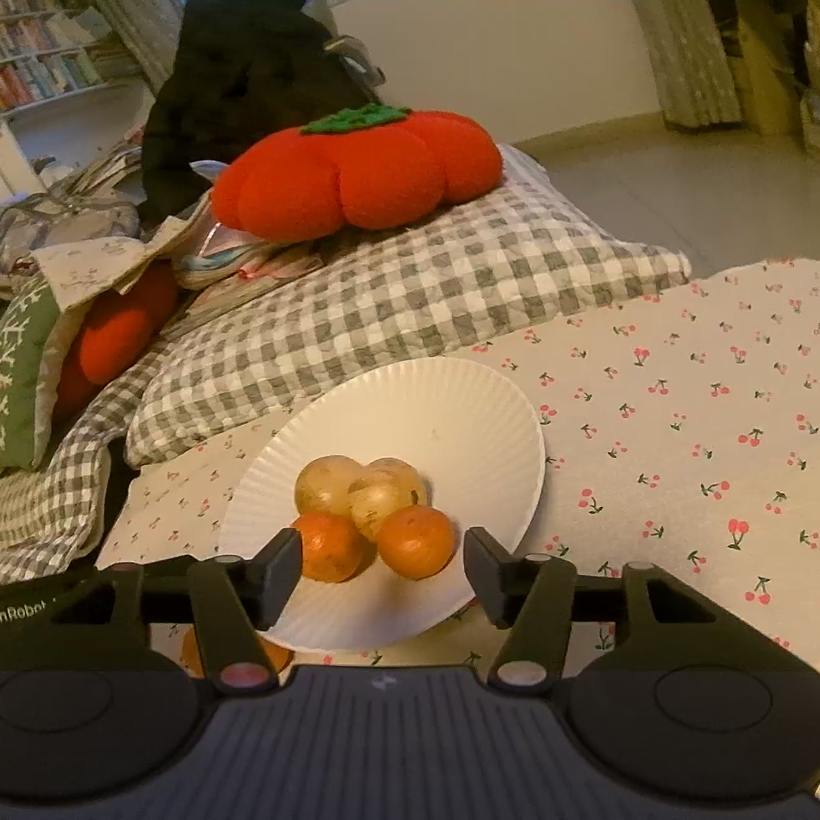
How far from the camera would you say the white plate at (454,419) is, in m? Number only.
0.295
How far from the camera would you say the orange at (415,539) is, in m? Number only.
0.214
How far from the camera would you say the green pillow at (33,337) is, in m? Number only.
0.493
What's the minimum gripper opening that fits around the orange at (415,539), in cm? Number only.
3.8
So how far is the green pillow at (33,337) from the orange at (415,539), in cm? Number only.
58.4
